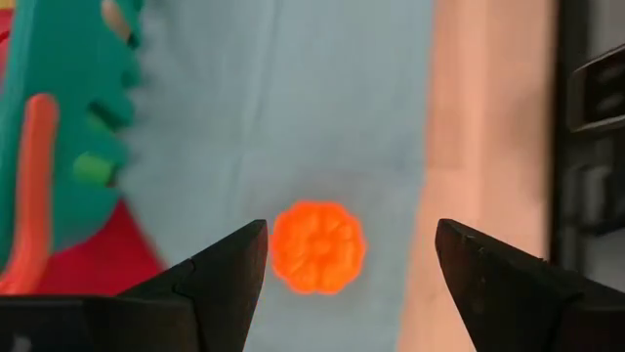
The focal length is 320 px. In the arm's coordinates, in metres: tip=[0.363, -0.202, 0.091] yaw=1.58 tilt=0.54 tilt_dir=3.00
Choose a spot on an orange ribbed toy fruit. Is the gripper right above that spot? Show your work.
Orange ribbed toy fruit: pixel (317, 245)
Going straight down, the gripper lands at: (325, 237)
Error right in the image ~ -0.004 m
Error up in the image ~ -0.005 m
Image right, in the arm's axes = (cos(yaw), sin(yaw)) = (cos(1.58), sin(1.58)) = (-0.009, 1.000)
Image up, in the arm's axes = (-sin(yaw), cos(yaw)) = (-1.000, -0.009)
Move = error right * image right + error up * image up = -0.004 * (-0.009, 1.000) + (-0.005) * (-1.000, -0.009) = (0.005, -0.004) m
New position = tip + move = (0.363, -0.202) + (0.005, -0.004) = (0.368, -0.206) m
Distance to move = sqrt(0.005**2 + (-0.004)**2) = 0.006 m
Lined up (within 0.02 m)? 0.006 < 0.02, so yes
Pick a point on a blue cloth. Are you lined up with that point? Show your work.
Blue cloth: pixel (280, 96)
Going straight down, the gripper lands at: (325, 237)
Error right in the image ~ -0.026 m
Error up in the image ~ 0.090 m
Image right, in the arm's axes = (cos(yaw), sin(yaw)) = (cos(1.58), sin(1.58)) = (-0.009, 1.000)
Image up, in the arm's axes = (-sin(yaw), cos(yaw)) = (-1.000, -0.009)
Move = error right * image right + error up * image up = -0.026 * (-0.009, 1.000) + 0.090 * (-1.000, -0.009) = (-0.090, -0.027) m
New position = tip + move = (0.363, -0.202) + (-0.090, -0.027) = (0.273, -0.229) m
Distance to move = sqrt((-0.090)**2 + (-0.027)**2) = 0.094 m
Lined up (within 0.02 m)? 0.094 >= 0.02, so no
